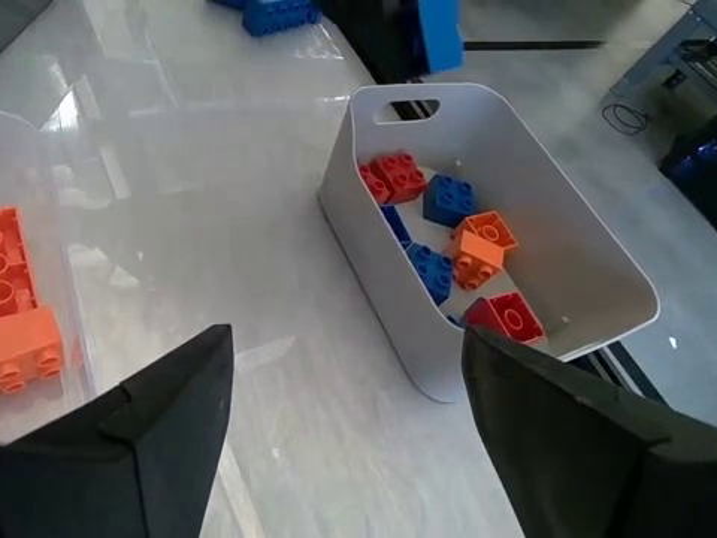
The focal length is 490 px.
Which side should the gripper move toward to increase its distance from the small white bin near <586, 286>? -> left
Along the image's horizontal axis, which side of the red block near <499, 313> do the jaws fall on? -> left
